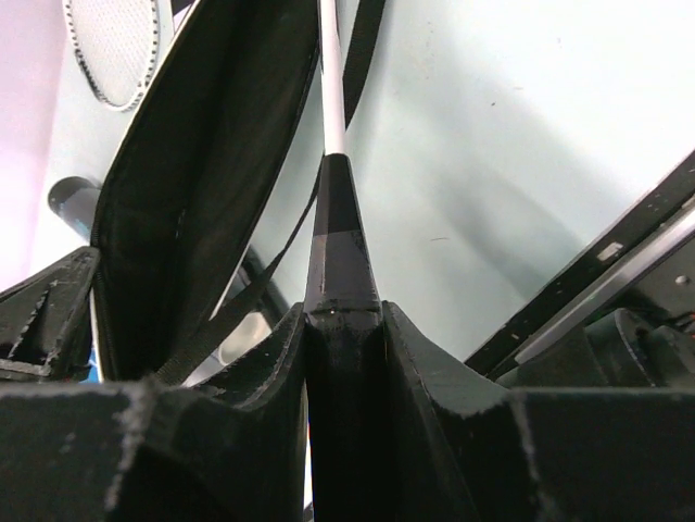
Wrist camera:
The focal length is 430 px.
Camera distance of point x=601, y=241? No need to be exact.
28 centimeters
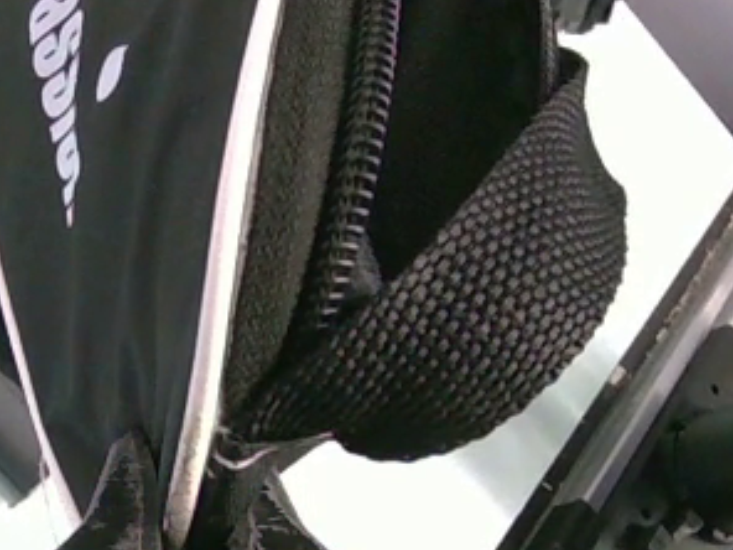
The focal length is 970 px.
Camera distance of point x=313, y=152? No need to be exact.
13 centimeters
